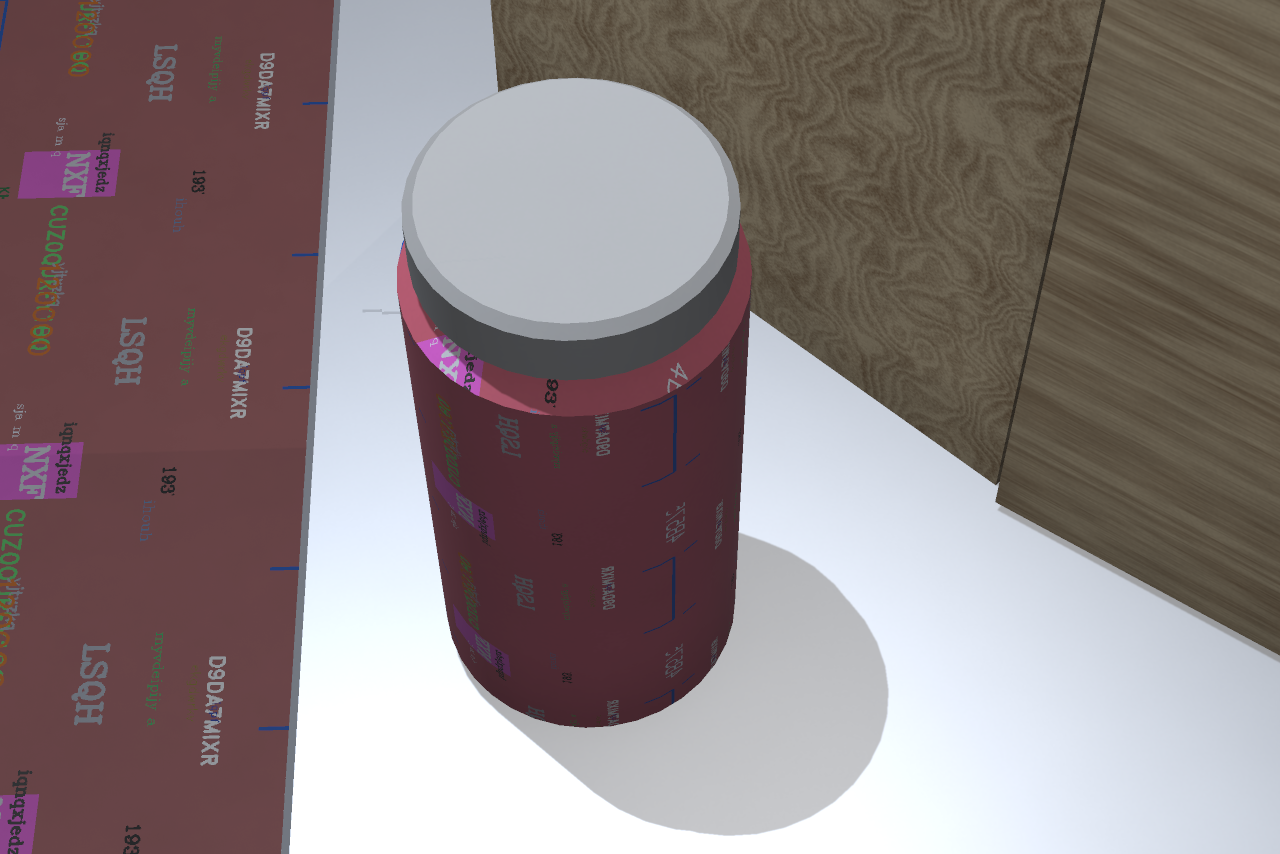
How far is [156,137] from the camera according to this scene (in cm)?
171.5

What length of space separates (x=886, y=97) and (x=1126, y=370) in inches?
2.80

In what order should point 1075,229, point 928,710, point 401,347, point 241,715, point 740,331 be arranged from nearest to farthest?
point 740,331
point 1075,229
point 928,710
point 401,347
point 241,715

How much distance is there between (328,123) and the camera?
59.0cm

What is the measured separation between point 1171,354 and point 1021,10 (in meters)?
0.076

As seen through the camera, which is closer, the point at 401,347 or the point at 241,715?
the point at 401,347

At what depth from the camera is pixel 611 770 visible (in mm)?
487

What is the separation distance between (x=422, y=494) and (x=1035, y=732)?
0.475ft

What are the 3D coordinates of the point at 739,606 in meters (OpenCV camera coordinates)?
(0.022, 0.039, 0.509)

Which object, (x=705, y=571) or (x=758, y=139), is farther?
(x=758, y=139)

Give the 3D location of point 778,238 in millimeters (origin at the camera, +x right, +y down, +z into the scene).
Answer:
(31, -42, 524)

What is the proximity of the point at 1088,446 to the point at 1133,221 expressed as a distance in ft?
0.234

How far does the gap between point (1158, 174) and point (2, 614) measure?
1.198 meters

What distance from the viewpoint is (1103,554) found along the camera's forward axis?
0.509 meters

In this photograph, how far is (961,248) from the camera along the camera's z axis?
476 mm

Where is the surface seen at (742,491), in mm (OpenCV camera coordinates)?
(23, 14, 525)

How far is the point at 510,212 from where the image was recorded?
15.37 inches

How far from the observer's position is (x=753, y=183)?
1.694 ft

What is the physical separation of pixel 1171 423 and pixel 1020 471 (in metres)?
0.050

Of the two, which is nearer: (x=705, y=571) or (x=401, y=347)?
(x=705, y=571)

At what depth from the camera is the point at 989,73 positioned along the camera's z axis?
1.422 feet

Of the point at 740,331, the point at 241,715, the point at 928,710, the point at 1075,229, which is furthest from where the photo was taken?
the point at 241,715

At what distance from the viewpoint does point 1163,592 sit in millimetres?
506
